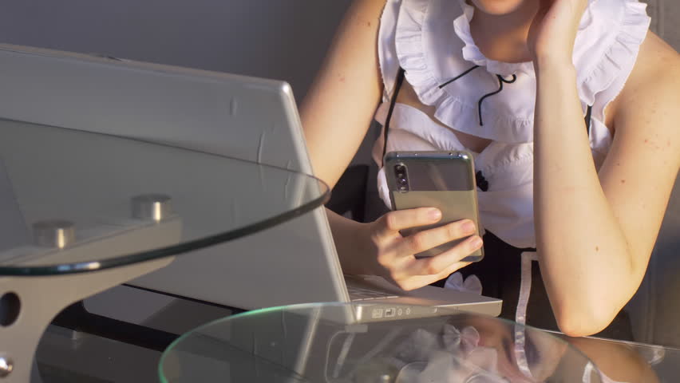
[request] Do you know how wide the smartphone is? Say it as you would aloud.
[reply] nine centimetres
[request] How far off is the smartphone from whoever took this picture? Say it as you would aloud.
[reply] one hundred eight centimetres
